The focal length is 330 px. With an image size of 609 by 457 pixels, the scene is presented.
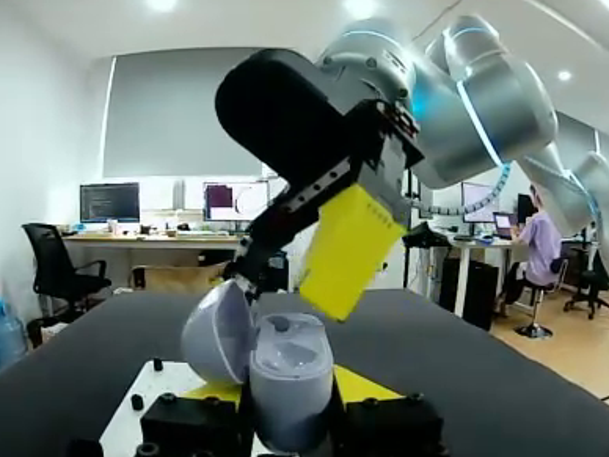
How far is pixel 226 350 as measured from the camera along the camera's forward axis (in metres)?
0.100

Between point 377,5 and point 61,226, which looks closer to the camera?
point 377,5

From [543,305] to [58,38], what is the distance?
214.02 inches

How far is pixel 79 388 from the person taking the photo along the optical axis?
259 mm

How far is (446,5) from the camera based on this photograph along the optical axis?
6.213 feet

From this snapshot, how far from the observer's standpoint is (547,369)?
308 millimetres

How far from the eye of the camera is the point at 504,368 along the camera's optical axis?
331 millimetres

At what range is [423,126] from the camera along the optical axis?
0.300 m

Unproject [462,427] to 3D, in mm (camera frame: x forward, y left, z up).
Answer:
(231, -143, -175)

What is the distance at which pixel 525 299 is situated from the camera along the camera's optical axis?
292.9cm

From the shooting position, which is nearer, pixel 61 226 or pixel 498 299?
pixel 61 226

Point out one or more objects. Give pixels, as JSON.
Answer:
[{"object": "lid", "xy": [217, 333]}]

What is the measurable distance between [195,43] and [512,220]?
3344 millimetres

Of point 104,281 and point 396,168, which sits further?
point 104,281

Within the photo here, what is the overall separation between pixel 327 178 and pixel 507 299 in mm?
3037

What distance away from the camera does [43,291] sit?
5.698 ft

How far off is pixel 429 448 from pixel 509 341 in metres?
2.584

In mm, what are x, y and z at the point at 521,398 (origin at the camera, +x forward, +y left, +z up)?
(261, -234, -175)
